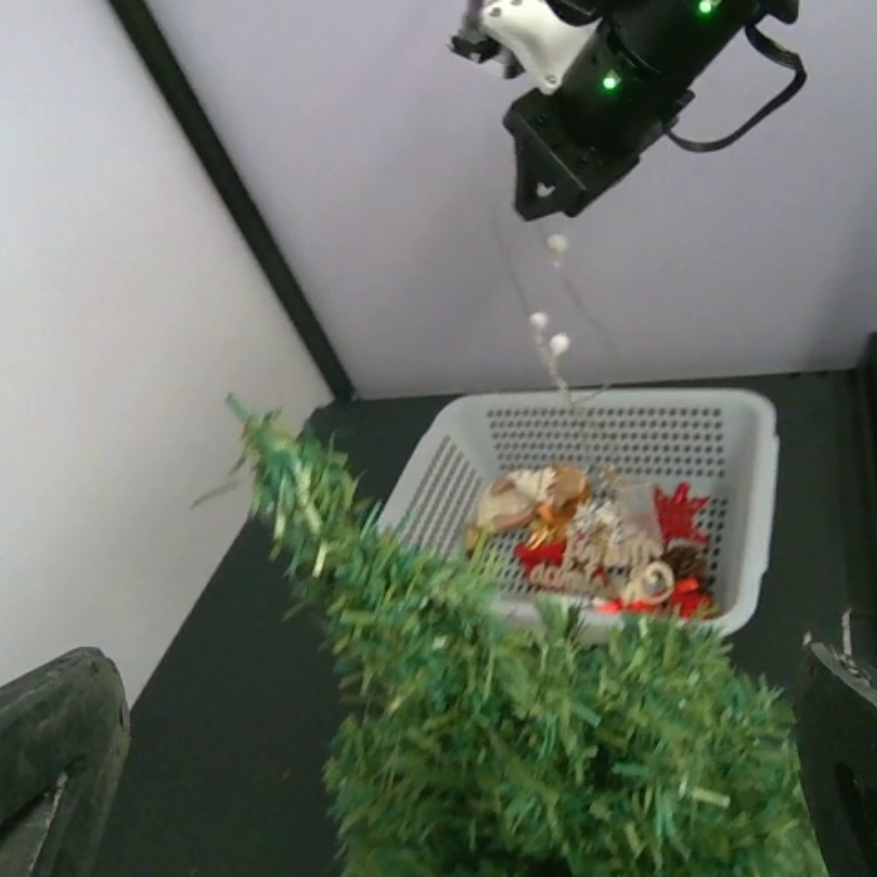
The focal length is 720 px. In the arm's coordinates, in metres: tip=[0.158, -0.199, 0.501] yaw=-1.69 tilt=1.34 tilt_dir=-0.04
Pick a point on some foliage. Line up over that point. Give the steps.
Foliage: at (503, 750)
Where the gripper would land: below the picture
Gap right in the picture ≈ -0.031 m
Gap up in the picture ≈ 0.056 m
Picture right, in the arm's axes = (cos(yaw), sin(yaw)) = (cos(-1.69), sin(-1.69)) = (-0.119, -0.993)
Picture up, in the arm's axes = (-sin(yaw), cos(yaw)) = (0.993, -0.119)
Move = gap right * picture right + gap up * picture up = -0.031 * (-0.119, -0.993) + 0.056 * (0.993, -0.119) = (0.059, 0.024) m
Goal = tip + move = (0.158, -0.199) + (0.059, 0.024) = (0.217, -0.175) m
Distance to move = sqrt(0.059^2 + 0.024^2) = 0.064 m
Lined up to begin with (within 0.02 m)? 0.064 >= 0.02, so no
